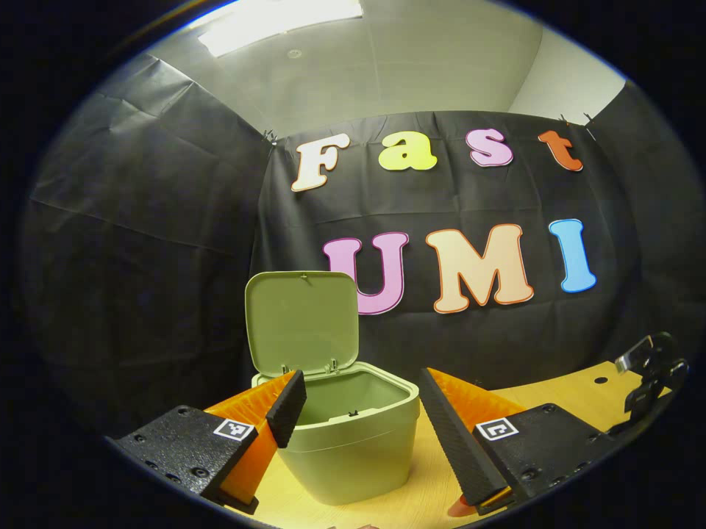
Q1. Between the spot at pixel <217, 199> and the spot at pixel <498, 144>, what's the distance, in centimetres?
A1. 109.6 cm or so.

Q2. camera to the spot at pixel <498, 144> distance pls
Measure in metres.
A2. It's roughly 0.681 m from the lens.

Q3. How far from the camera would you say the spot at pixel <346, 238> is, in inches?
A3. 31.8 in, roughly.

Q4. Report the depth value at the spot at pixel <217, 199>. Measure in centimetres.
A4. Around 68.9 cm.

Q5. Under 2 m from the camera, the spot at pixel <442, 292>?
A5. Yes.

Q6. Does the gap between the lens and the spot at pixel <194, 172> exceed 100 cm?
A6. No.

